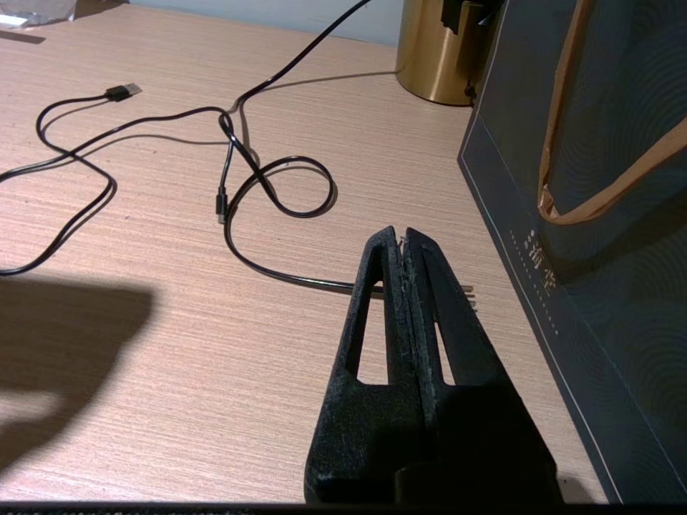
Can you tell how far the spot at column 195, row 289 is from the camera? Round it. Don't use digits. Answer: Thirty-two centimetres
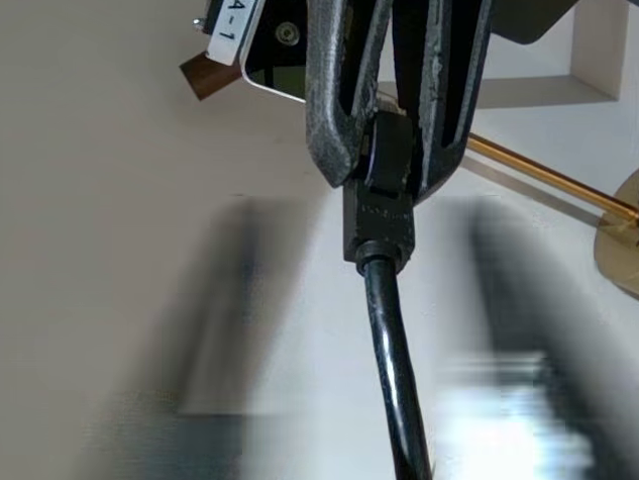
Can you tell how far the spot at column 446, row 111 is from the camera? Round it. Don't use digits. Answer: Fourteen centimetres
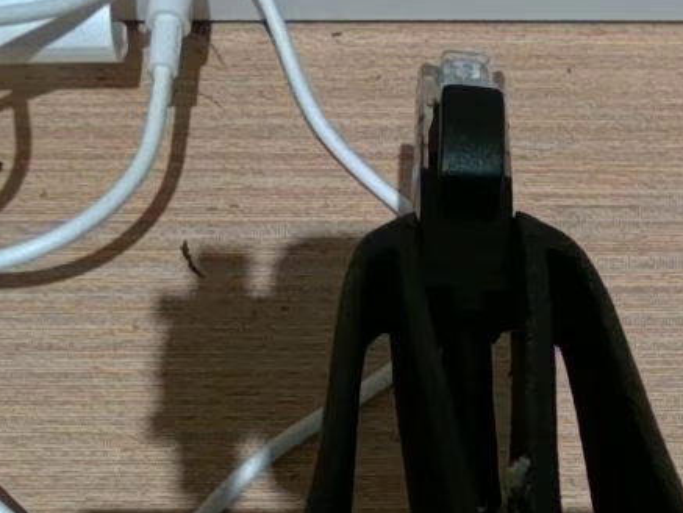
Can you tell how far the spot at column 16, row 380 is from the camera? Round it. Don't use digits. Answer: Seventeen centimetres
